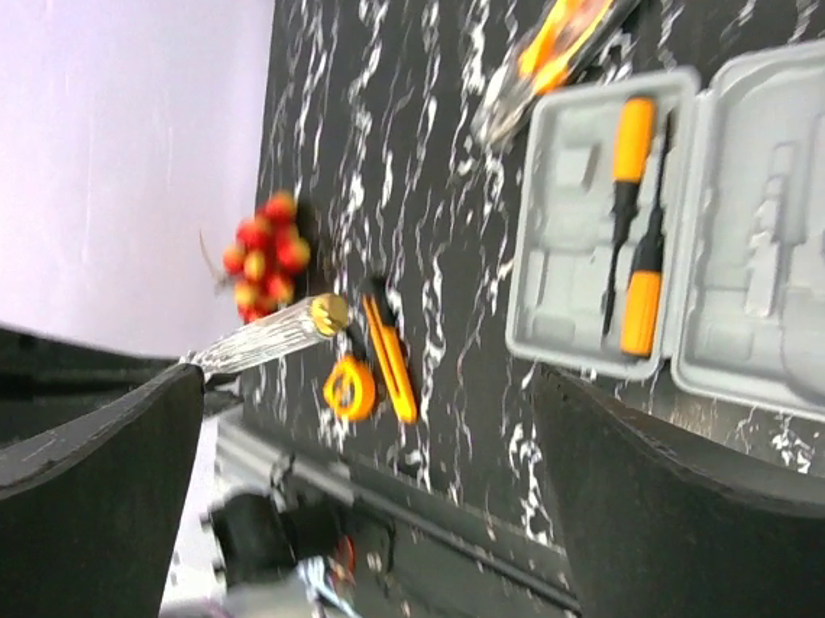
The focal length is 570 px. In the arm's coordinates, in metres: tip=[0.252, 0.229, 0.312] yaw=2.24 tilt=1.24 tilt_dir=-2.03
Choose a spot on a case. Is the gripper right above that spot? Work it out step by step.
Case: at (744, 322)
Where the gripper would land: (749, 388)
Gap right in the image ≈ -0.003 m
Gap up in the image ≈ 0.040 m
Image right, in the arm's axes = (cos(yaw), sin(yaw)) = (cos(2.24), sin(2.24)) = (-0.620, 0.784)
Image up, in the arm's axes = (-sin(yaw), cos(yaw)) = (-0.784, -0.620)
Move = gap right · image right + gap up · image up = -0.003 · (-0.620, 0.784) + 0.040 · (-0.784, -0.620) = (-0.029, -0.027) m
Goal = tip + move = (0.252, 0.229) + (-0.029, -0.027) = (0.223, 0.202) m
Length of the move = √((-0.029)² + (-0.027)²) = 0.040 m
Lined up (within 0.02 m)? 0.040 ≥ 0.02, so no
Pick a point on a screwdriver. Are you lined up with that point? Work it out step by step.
Screwdriver: at (639, 112)
Where the gripper would land: (749, 388)
Gap right in the image ≈ -0.044 m
Gap up in the image ≈ 0.185 m
Image right, in the arm's axes = (cos(yaw), sin(yaw)) = (cos(2.24), sin(2.24)) = (-0.620, 0.784)
Image up, in the arm's axes = (-sin(yaw), cos(yaw)) = (-0.784, -0.620)
Move = gap right · image right + gap up · image up = -0.044 · (-0.620, 0.784) + 0.185 · (-0.784, -0.620) = (-0.118, -0.149) m
Goal = tip + move = (0.252, 0.229) + (-0.118, -0.149) = (0.134, 0.080) m
Length of the move = √((-0.118)² + (-0.149)²) = 0.190 m
Lined up (within 0.02 m)? 0.190 ≥ 0.02, so no
